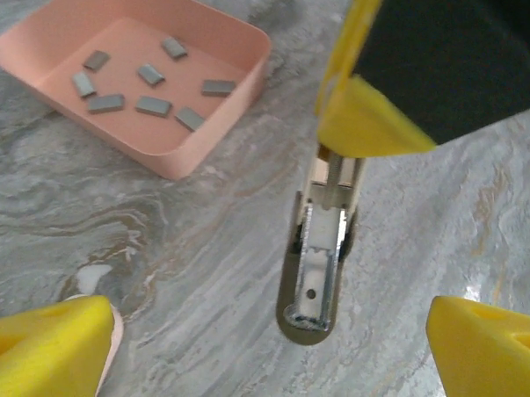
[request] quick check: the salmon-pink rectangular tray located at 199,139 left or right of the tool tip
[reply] The answer is left.
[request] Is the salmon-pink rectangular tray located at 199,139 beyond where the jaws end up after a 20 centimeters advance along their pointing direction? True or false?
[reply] False.
